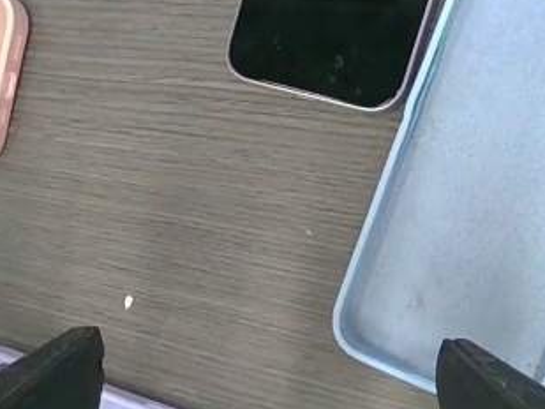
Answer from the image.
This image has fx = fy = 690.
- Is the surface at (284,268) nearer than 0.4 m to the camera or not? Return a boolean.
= true
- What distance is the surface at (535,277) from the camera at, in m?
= 0.223
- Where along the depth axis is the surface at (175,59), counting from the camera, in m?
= 0.281
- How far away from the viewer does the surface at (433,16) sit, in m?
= 0.242
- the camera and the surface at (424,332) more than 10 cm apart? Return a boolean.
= true
